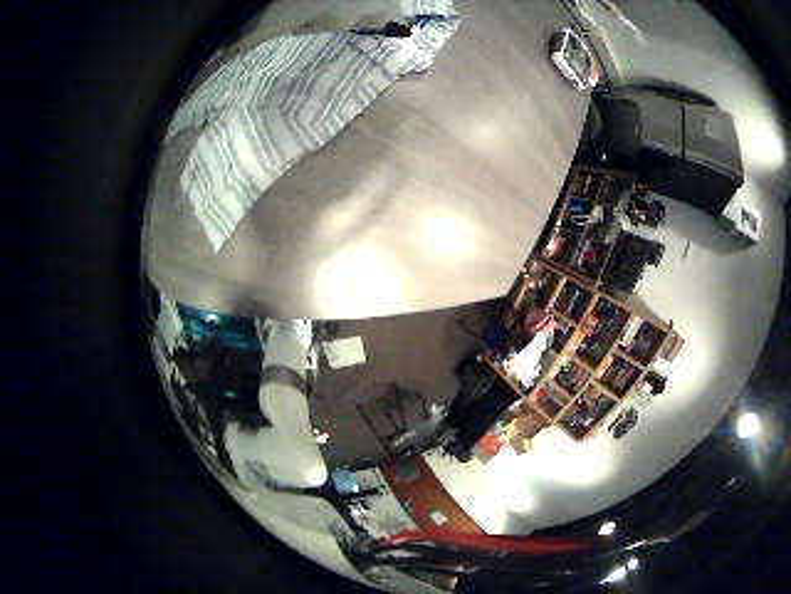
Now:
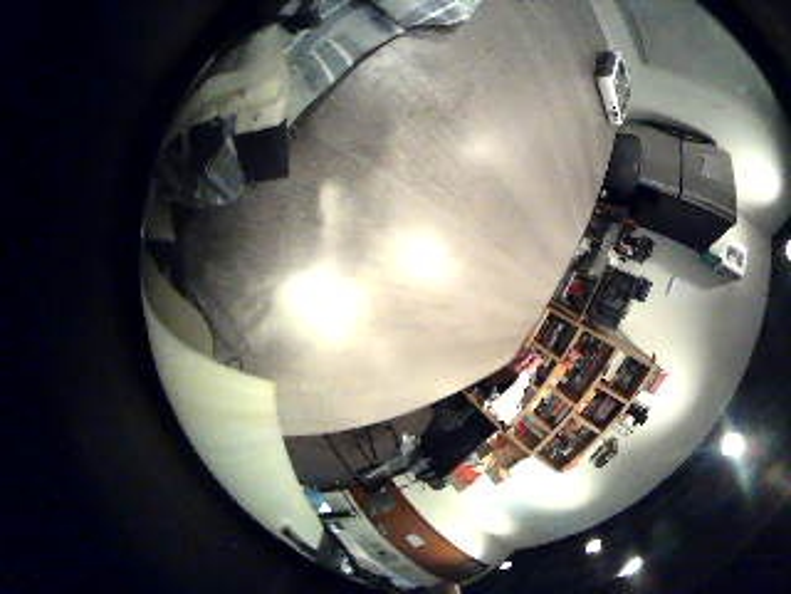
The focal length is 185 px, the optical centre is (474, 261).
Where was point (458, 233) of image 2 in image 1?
[438, 173]
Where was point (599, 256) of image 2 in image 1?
[612, 222]
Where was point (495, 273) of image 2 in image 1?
[470, 201]
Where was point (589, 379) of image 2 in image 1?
[607, 346]
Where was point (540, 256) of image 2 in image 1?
[510, 195]
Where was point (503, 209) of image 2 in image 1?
[466, 159]
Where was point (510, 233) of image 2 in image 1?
[476, 175]
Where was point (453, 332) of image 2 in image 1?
[445, 241]
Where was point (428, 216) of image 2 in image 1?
[420, 163]
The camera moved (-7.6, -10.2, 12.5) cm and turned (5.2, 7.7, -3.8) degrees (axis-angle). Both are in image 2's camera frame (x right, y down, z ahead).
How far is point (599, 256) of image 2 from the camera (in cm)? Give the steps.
Match in image 1: (612, 222)
Lens distortion: too large to triangulate
Estimated depth ≈ 184.9 cm
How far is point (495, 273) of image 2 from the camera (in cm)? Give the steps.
Match in image 1: (470, 201)
Lens distortion: small
With the camera's turn undone = (470, 201) rotated by (-5.2, -7.7, 3.8) degrees = (449, 218)
Parallax in y = 218 − 273 = -55 px
Pixels from centre = 218 − 261 = -43 px
Depth = (focal length × move down − pixels from centre × move ahead) / parallax = (185 × (-10.2) − (-43) × 12.5) / (-55) = (-1887 − (-537.5)) / (-55) = -1349.5 / (-55) = 24.5 cm
